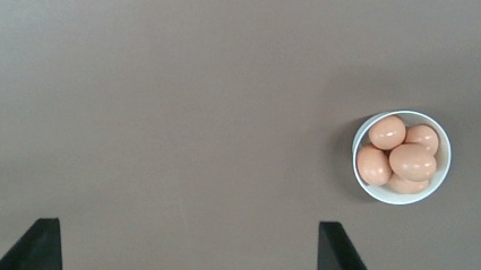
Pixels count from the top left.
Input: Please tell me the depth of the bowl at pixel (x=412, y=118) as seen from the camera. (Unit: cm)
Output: The bowl at pixel (x=412, y=118) sits about 54.0 cm away.
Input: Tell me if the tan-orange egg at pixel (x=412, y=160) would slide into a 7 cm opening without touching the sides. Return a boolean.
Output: True
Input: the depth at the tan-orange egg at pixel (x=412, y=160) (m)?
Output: About 0.501 m.
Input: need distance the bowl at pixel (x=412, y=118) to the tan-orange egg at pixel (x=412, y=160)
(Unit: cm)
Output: approx 6.2 cm
